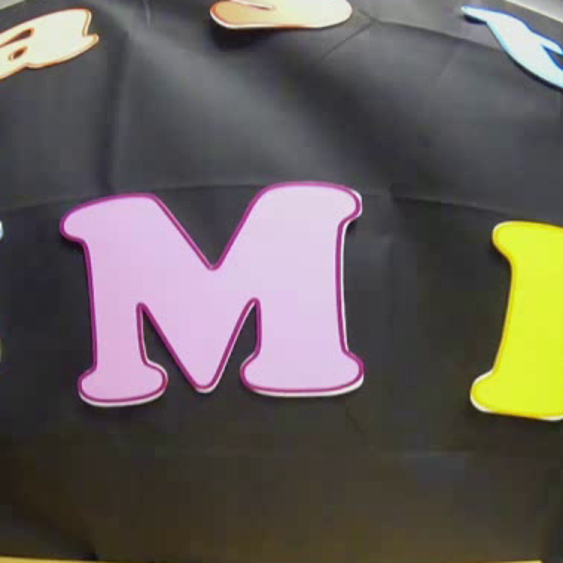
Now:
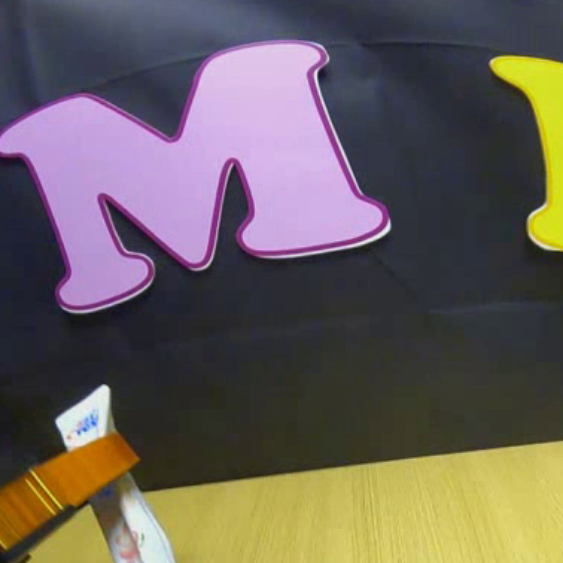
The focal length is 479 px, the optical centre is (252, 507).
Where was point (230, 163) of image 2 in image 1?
[252, 302]
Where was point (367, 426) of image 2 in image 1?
[306, 536]
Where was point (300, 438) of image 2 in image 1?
[248, 539]
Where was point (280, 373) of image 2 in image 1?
[246, 484]
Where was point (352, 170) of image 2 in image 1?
[345, 327]
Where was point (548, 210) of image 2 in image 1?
[492, 376]
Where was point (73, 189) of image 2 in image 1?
[118, 292]
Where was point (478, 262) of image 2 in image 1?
[425, 416]
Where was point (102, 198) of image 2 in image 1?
[139, 307]
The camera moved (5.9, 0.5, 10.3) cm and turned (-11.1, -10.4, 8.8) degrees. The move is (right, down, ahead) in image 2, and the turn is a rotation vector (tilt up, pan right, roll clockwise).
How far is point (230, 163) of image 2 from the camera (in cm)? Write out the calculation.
In image 1: (252, 302)
Lens distortion: too large to triangulate
Estimated depth ≈ 33.3 cm
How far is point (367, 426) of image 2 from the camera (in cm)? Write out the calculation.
In image 1: (306, 536)
Lens distortion: too large to triangulate
Estimated depth ≈ 54.8 cm
